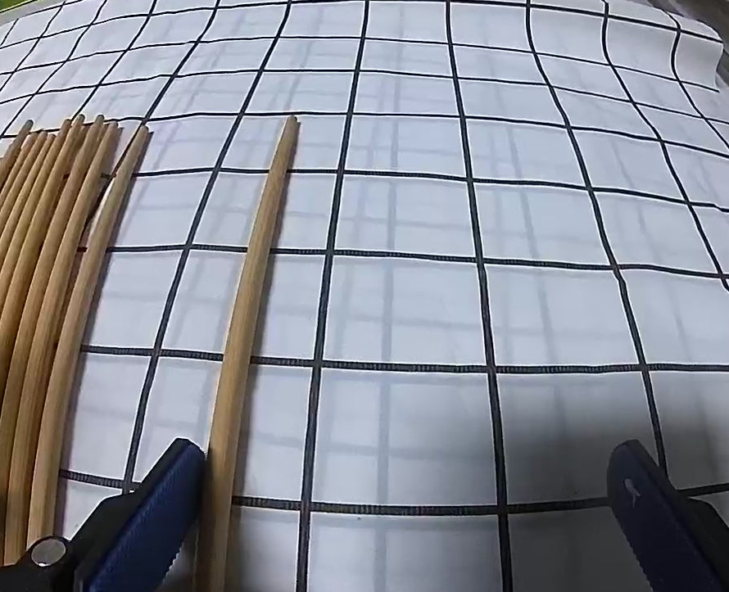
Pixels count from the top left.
Identify whichever of the point at (x=79, y=570) and the point at (x=726, y=151) lies farther from the camera. The point at (x=726, y=151).
what depth is the point at (x=639, y=81) at Roughly 0.234 m.
Judge whether the point at (x=155, y=158) lies more than 0.1 m away from the camera. (yes/no) Yes.
How far is the point at (x=199, y=453) from me, looking through this camera? Roughly 0.110 m.
Could you tell me how far apart the point at (x=551, y=439) and the point at (x=726, y=151) really are? Roughly 0.191 m.
Is the camera more than 0.094 m away from the point at (x=551, y=439)? (yes/no) Yes.
What distance separates the point at (x=221, y=492) from the camera? Roughly 0.109 m.
Judging from the image, how far is the point at (x=79, y=570) from the point at (x=221, y=492)? Roughly 0.048 m.
